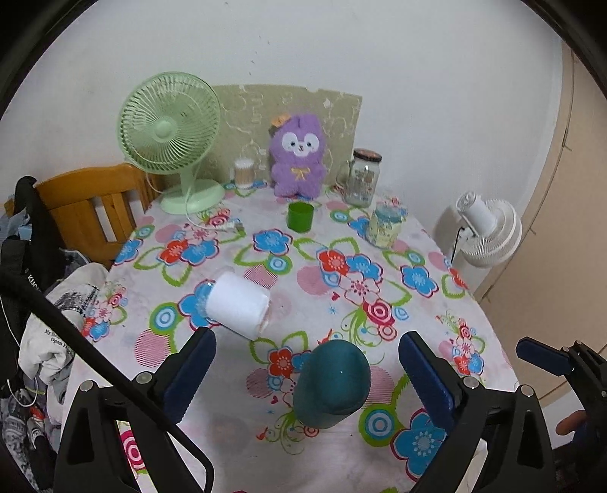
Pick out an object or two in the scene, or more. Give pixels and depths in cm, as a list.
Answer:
- green fan [171, 137]: 33.2 cm
- purple plush toy [298, 156]: 52.3 cm
- flowered tablecloth [315, 303]: 34.3 cm
- white paper roll [239, 305]: 25.6 cm
- white fan [486, 231]: 63.9 cm
- green cup [301, 216]: 44.8 cm

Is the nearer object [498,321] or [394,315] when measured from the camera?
[394,315]

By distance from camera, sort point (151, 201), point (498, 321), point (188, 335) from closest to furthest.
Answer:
point (188, 335) < point (151, 201) < point (498, 321)

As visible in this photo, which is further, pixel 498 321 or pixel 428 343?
pixel 498 321

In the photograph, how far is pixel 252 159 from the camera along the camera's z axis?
59.0cm

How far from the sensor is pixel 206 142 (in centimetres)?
38.9

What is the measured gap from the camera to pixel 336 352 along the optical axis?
0.166m

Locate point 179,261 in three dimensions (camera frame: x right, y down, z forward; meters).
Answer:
(-0.226, -0.005, 0.376)

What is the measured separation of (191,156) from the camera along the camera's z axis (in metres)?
0.392

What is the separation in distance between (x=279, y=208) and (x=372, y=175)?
0.243 metres

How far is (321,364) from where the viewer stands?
6.32 inches

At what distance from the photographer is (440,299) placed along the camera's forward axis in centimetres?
37.2

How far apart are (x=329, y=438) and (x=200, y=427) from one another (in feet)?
0.467

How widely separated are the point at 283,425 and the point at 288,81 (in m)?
0.695

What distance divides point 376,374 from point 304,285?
0.571 feet

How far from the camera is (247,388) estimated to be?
238mm

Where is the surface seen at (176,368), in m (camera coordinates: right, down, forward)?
(-0.050, 0.040, 0.073)

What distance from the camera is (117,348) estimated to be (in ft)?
0.766
